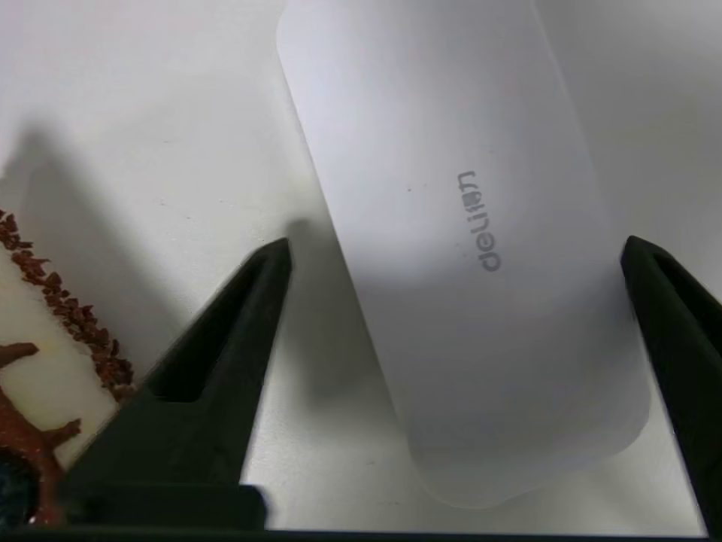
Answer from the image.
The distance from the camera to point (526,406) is 11 cm.
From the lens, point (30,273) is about 12 cm away.
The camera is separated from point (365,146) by 11 cm.
